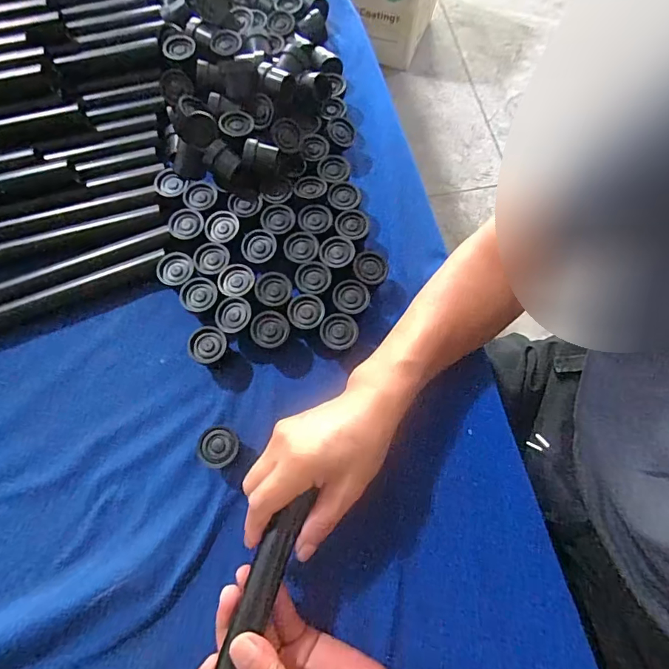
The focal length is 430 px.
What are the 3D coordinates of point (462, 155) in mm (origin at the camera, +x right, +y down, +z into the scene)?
(408, -571, 1367)

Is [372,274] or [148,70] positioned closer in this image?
[372,274]

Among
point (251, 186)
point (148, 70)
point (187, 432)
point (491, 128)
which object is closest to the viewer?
point (187, 432)

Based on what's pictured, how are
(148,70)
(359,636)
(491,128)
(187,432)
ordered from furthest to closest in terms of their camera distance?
1. (491,128)
2. (148,70)
3. (187,432)
4. (359,636)

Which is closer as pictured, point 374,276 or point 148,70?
point 374,276

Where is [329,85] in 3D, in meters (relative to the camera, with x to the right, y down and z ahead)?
(-0.006, -0.286, 0.492)

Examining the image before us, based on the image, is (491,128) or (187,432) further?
(491,128)

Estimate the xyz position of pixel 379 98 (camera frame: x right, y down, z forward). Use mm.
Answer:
(57, -299, 543)

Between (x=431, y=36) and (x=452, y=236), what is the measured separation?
80.3cm

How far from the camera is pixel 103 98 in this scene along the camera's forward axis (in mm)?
496

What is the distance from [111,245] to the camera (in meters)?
0.445

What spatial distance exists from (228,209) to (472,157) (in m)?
1.157

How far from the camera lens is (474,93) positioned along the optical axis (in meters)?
1.440

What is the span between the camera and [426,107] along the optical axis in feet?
4.632

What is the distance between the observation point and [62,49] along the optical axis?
19.22 inches

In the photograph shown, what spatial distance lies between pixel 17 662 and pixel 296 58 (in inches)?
24.00

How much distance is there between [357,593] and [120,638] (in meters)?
0.190

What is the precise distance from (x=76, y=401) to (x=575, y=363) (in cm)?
52.0

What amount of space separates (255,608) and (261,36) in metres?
0.566

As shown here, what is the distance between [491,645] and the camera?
13.76 inches

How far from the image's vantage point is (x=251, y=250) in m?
0.434

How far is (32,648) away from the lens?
33.6 cm

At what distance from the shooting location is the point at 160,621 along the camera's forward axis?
0.350m
